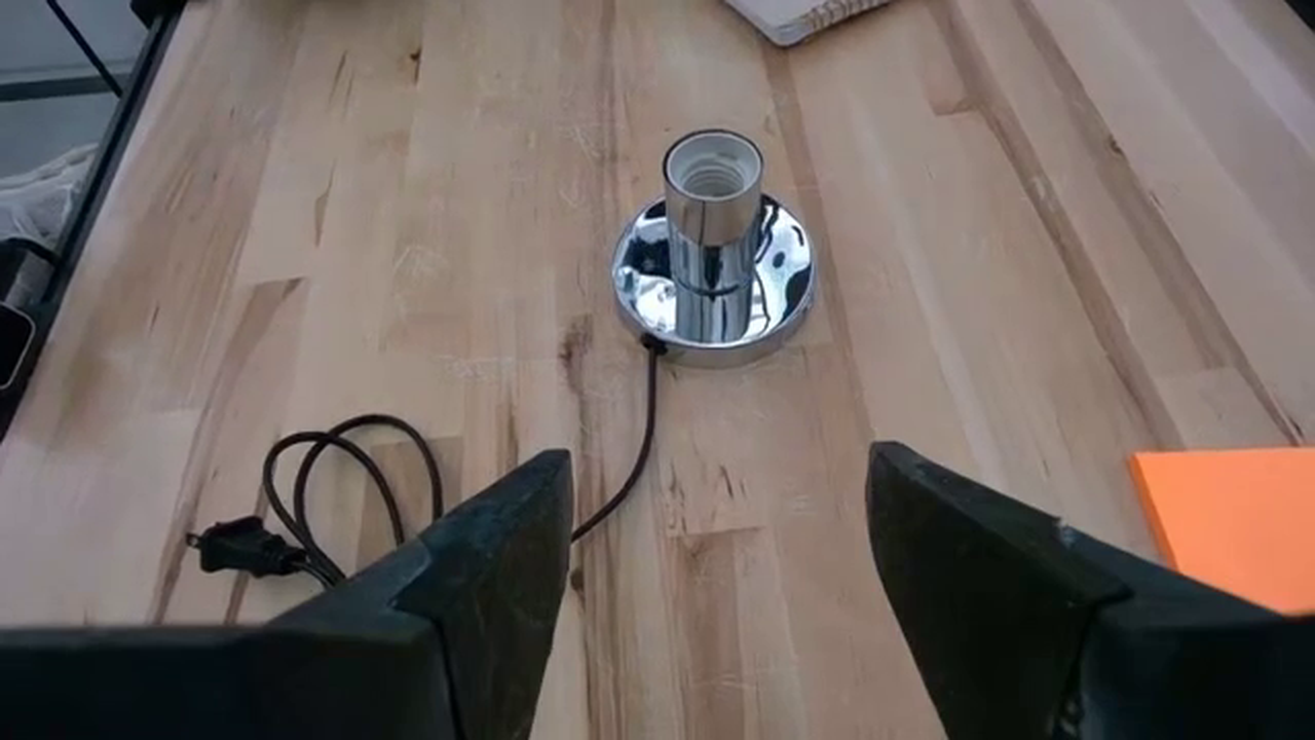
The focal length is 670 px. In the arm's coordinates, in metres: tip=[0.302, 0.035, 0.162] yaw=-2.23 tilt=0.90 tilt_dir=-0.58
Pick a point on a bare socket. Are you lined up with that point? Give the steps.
Bare socket: at (714, 241)
Where the gripper would land if lowered straight down: (723, 643)
Error right in the picture ~ 0.003 m
Error up in the picture ~ 0.154 m
Picture right, in the arm's axes = (cos(yaw), sin(yaw)) = (cos(-2.23), sin(-2.23)) = (-0.612, -0.790)
Picture up, in the arm's axes = (-sin(yaw), cos(yaw)) = (0.790, -0.612)
Move = error right * picture right + error up * picture up = 0.003 * (-0.612, -0.790) + 0.154 * (0.790, -0.612) = (0.120, -0.097) m
New position = tip + move = (0.302, 0.035) + (0.120, -0.097) = (0.422, -0.062) m
Length of the move = sqrt(0.120**2 + (-0.097)**2) = 0.154 m
Lined up (within 0.02 m)? 0.154 >= 0.02, so no
